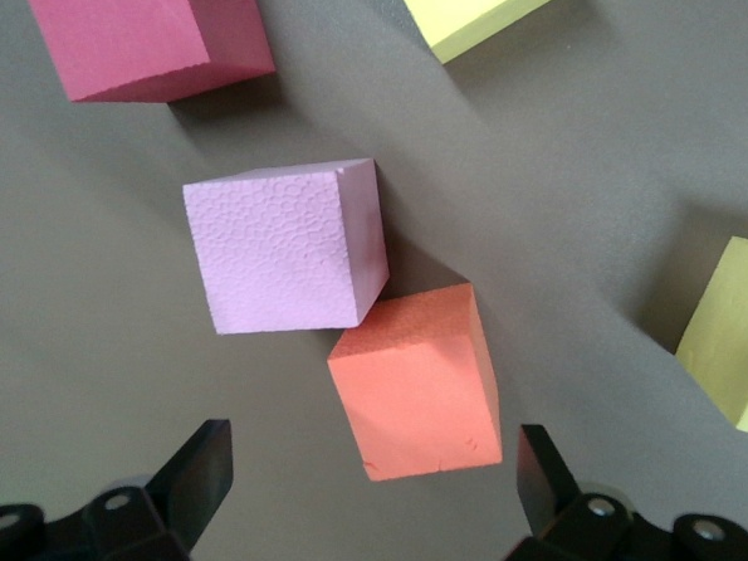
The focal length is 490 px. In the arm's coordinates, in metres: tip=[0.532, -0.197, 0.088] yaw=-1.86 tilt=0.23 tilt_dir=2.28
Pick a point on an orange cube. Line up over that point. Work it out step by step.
Orange cube: at (420, 381)
Going straight down, the gripper lands at: (391, 395)
Offset right in the image ≈ 0.012 m
Offset up in the image ≈ 0.007 m
Image right, in the arm's axes = (cos(yaw), sin(yaw)) = (cos(-1.86), sin(-1.86)) = (-0.285, -0.958)
Image up, in the arm's axes = (-sin(yaw), cos(yaw)) = (0.958, -0.285)
Move = offset right × image right + offset up × image up = 0.012 × (-0.285, -0.958) + 0.007 × (0.958, -0.285) = (0.003, -0.013) m
Target = tip + move = (0.532, -0.197) + (0.003, -0.013) = (0.535, -0.210) m
Length of the move = √(0.003² + (-0.013)²) = 0.013 m
Lined up before moving (within 0.02 m)? 0.013 < 0.02, so yes
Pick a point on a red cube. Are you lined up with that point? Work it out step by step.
Red cube: at (138, 22)
Going straight down, the gripper lands at: (391, 395)
Offset right in the image ≈ -0.085 m
Offset up in the image ≈ 0.141 m
Image right, in the arm's axes = (cos(yaw), sin(yaw)) = (cos(-1.86), sin(-1.86)) = (-0.285, -0.958)
Image up, in the arm's axes = (-sin(yaw), cos(yaw)) = (0.958, -0.285)
Move = offset right × image right + offset up × image up = -0.085 × (-0.285, -0.958) + 0.141 × (0.958, -0.285) = (0.159, 0.041) m
Target = tip + move = (0.532, -0.197) + (0.159, 0.041) = (0.691, -0.156) m
Length of the move = √(0.159² + 0.041²) = 0.164 m
Lined up (within 0.02 m)? 0.164 ≥ 0.02, so no
